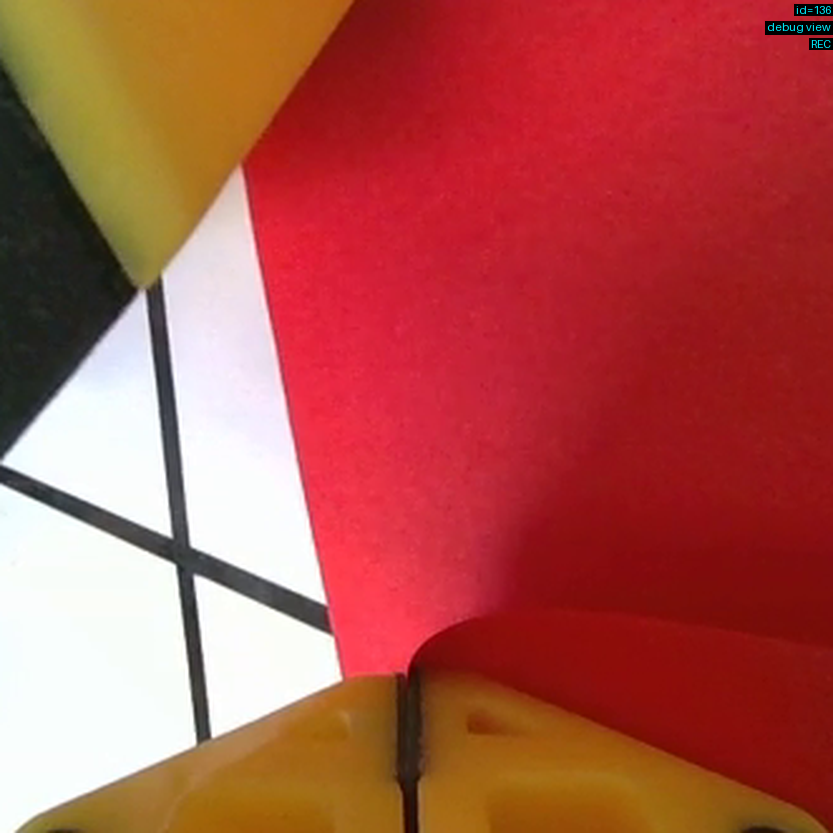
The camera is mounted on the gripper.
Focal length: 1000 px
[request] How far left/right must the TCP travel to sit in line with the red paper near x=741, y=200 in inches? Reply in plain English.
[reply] 1.0 inches right to line up with the red paper near x=741, y=200.
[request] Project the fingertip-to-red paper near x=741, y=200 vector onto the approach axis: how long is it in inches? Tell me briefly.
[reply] Roughly 0.2 inches ahead of the tips.
